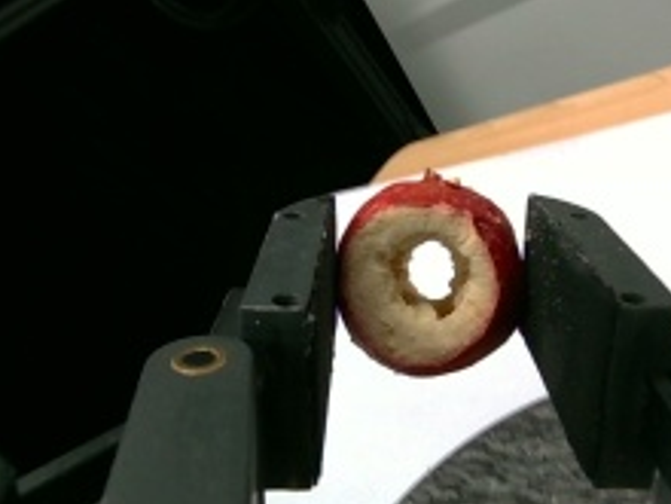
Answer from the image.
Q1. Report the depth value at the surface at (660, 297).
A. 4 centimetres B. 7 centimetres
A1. B

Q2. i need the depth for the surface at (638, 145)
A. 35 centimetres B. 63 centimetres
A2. A

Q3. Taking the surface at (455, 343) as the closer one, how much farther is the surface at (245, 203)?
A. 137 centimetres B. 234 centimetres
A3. A

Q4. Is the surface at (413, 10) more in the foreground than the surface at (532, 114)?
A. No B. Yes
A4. A

